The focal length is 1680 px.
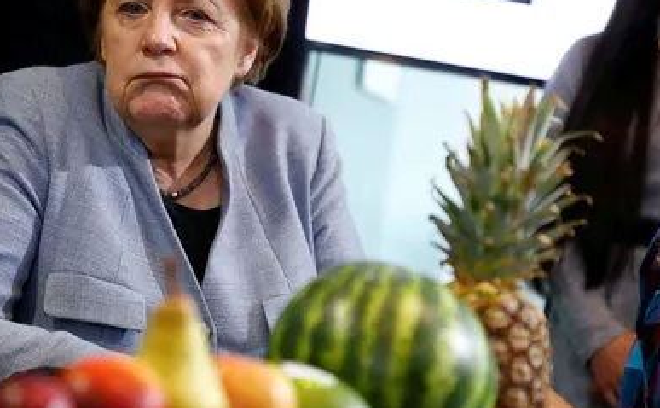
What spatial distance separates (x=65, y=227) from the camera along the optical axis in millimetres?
2227

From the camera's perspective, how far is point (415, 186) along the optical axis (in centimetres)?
472

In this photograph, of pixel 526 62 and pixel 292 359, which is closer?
pixel 292 359

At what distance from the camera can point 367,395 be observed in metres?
1.37

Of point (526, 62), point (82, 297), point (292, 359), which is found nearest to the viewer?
point (292, 359)

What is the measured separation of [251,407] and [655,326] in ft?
3.48

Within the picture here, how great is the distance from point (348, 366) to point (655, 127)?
214cm

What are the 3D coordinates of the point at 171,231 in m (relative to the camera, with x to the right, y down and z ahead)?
(-0.21, 0.04, 2.26)

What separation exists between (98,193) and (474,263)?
83 cm

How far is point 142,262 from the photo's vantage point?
224 centimetres

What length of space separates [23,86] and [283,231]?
42 cm

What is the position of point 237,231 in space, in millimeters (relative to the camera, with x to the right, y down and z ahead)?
(-129, 38, 2356)

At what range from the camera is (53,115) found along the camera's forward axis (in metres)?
2.34

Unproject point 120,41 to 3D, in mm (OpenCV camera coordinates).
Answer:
(-291, -225, 2345)

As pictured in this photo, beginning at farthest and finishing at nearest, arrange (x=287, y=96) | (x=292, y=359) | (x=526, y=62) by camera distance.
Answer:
1. (x=526, y=62)
2. (x=287, y=96)
3. (x=292, y=359)

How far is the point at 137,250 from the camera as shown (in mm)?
2242

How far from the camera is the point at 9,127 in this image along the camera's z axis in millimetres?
2314

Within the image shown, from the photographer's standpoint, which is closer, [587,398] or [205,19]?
[205,19]

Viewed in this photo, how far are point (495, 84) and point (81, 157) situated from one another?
2327mm

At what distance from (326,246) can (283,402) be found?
49.5 inches

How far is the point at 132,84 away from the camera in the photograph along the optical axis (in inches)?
91.6

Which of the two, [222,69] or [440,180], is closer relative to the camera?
[222,69]

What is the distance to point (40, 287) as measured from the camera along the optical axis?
222cm
